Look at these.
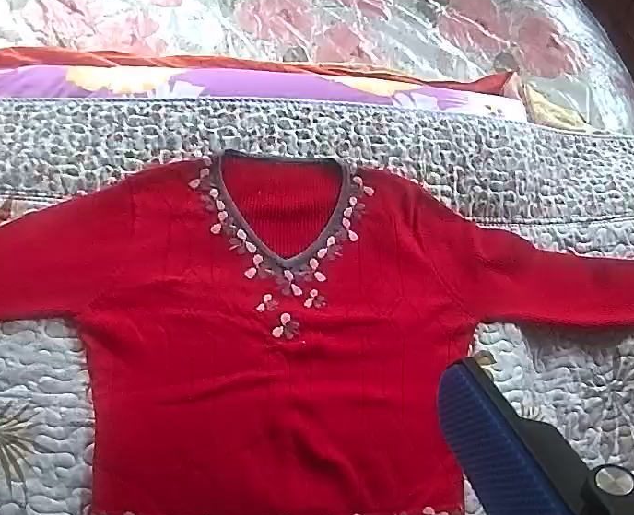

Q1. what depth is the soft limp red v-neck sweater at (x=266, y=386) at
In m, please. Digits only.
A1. 0.585

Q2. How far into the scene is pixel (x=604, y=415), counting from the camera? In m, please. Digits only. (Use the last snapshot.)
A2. 0.677

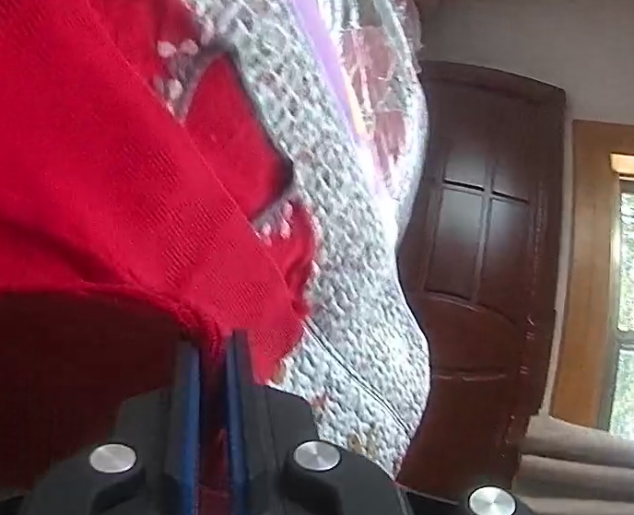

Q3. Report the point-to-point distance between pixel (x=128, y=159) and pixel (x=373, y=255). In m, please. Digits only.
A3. 0.423

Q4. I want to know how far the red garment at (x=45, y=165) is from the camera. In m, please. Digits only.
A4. 0.278

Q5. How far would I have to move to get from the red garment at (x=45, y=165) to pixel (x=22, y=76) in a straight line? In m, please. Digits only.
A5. 0.052

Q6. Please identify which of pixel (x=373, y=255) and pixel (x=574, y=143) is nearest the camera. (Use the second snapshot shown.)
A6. pixel (x=373, y=255)

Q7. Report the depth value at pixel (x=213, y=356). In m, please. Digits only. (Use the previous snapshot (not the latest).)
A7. 0.590

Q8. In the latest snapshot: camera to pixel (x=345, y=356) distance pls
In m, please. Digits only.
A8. 0.769

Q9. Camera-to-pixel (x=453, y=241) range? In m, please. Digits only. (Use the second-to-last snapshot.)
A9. 0.725

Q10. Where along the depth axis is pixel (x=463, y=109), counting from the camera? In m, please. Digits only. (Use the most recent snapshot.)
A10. 1.714

